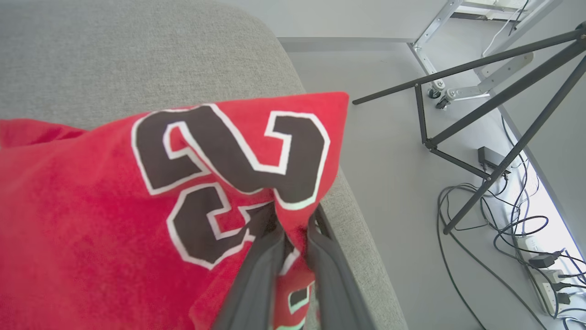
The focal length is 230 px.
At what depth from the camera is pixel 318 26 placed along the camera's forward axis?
2.339 feet

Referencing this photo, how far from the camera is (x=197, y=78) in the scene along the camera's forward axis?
21.9cm

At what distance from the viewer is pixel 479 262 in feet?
1.950

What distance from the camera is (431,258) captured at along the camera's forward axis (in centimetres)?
57.0

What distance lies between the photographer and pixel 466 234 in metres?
0.620

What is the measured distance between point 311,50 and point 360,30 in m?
0.184

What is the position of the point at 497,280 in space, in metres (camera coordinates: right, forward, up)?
(0.551, 0.586, -0.312)

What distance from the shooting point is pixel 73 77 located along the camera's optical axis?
0.599 feet

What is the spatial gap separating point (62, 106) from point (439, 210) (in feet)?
2.526

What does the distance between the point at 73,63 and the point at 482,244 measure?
89.9 cm

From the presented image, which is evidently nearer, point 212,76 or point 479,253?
point 212,76

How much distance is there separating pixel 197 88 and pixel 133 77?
5.5cm

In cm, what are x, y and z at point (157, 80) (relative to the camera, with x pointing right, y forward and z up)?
(-12.3, 20.5, 7.6)

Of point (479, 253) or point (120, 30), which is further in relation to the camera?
point (479, 253)

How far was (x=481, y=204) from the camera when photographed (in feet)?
2.202

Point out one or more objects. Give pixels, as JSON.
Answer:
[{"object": "red jersey", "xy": [91, 206]}, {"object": "garment", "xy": [68, 238]}]

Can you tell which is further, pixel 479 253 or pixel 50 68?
pixel 479 253

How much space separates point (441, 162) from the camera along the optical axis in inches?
27.53
